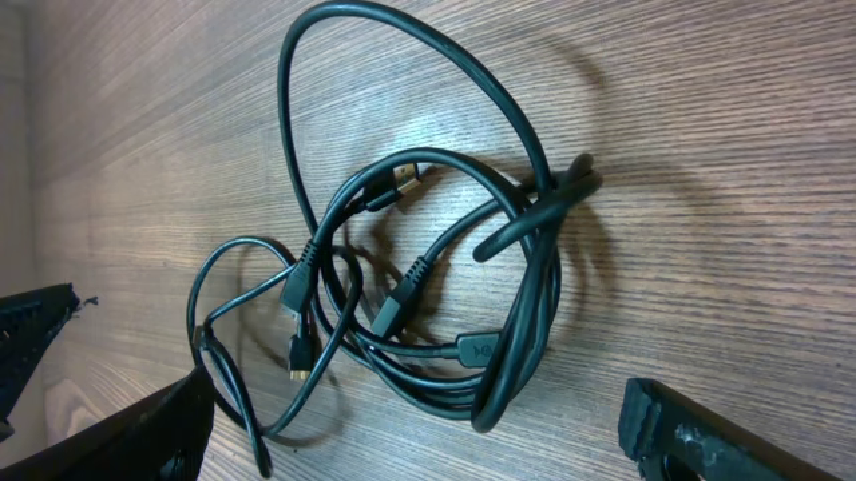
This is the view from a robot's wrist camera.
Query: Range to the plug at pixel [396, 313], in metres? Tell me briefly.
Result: About 0.212 metres from the camera.
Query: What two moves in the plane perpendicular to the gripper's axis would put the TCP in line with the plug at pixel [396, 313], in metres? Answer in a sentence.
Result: Go 0.014 metres left and 0.050 metres down.
